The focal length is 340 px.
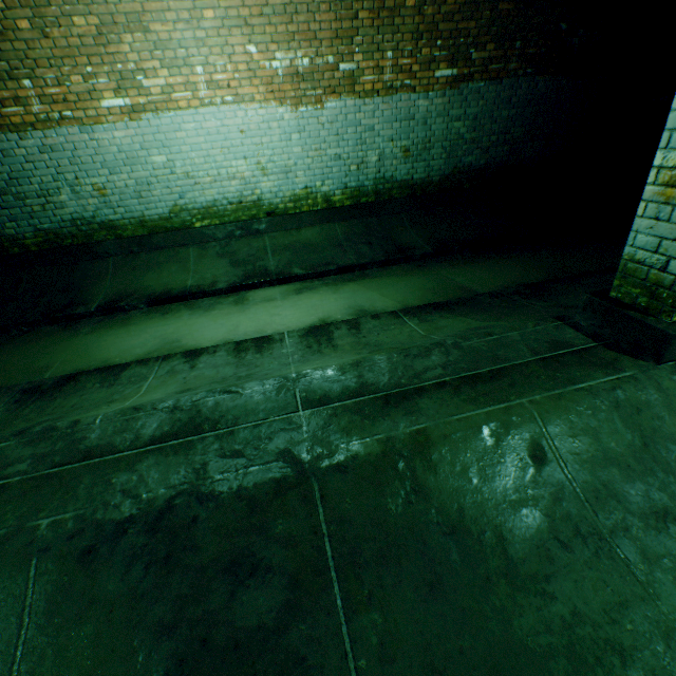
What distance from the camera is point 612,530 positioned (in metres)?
1.57

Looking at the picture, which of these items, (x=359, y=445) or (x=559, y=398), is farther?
(x=559, y=398)

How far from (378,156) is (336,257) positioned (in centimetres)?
202

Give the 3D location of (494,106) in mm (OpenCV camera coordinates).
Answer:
(2732, -4038, 5887)

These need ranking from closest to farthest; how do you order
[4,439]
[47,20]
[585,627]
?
[585,627]
[4,439]
[47,20]

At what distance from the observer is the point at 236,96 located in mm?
5000

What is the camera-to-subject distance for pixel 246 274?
17.1ft

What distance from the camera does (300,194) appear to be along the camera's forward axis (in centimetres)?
590

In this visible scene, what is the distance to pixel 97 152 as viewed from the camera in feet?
16.3

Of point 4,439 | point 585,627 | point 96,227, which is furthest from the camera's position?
point 96,227

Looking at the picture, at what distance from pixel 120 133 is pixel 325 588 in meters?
6.18

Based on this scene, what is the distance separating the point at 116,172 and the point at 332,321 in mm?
4209

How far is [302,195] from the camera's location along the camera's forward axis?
5914mm

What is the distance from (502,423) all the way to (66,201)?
21.6 feet

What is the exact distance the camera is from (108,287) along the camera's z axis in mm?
5145

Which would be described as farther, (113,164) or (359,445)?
(113,164)

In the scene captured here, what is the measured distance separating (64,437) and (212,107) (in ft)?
16.4

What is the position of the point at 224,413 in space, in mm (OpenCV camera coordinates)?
(-703, 467, 2092)

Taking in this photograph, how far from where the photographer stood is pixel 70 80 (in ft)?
14.8

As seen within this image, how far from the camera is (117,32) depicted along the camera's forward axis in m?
4.33

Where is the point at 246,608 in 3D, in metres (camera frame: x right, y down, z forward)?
(-0.38, 1.12, 1.40)

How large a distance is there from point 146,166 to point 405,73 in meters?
4.29

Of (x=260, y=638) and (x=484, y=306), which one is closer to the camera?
(x=260, y=638)
